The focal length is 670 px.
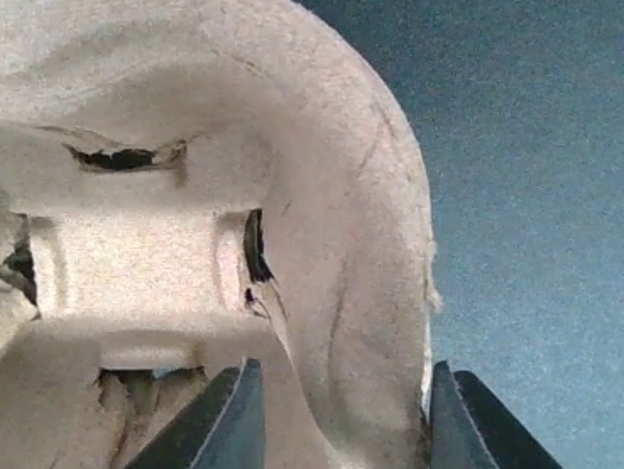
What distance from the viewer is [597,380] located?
0.524 ft

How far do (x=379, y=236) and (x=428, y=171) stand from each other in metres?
0.06

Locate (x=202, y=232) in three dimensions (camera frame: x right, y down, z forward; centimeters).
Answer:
(-2.1, 0.0, 12.9)

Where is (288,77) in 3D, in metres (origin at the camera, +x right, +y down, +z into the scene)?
(-0.003, -0.020, 0.081)

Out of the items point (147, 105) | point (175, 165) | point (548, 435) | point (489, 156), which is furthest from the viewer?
point (548, 435)

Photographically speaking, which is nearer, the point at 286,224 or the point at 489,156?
the point at 286,224

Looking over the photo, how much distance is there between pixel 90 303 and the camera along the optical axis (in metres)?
0.14

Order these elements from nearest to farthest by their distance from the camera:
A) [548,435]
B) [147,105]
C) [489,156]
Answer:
1. [147,105]
2. [489,156]
3. [548,435]

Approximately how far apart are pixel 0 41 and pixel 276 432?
0.08 m

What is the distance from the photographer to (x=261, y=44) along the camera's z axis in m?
0.08

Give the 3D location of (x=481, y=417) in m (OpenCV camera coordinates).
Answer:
(0.019, 0.020, 0.075)

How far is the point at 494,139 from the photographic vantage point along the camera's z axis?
5.59 inches

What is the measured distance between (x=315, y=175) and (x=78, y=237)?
57 millimetres

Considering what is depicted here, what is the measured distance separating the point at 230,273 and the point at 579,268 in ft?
0.26

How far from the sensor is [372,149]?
3.29 inches

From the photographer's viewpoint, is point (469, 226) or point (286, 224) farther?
point (469, 226)

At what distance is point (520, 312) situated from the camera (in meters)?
0.15

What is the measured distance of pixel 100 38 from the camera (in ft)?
0.26

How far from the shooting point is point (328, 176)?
0.304ft

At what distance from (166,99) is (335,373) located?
0.151 ft

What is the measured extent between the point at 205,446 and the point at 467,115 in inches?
3.77

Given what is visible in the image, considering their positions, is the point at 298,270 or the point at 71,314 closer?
the point at 298,270

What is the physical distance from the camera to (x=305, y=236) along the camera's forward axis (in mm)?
106
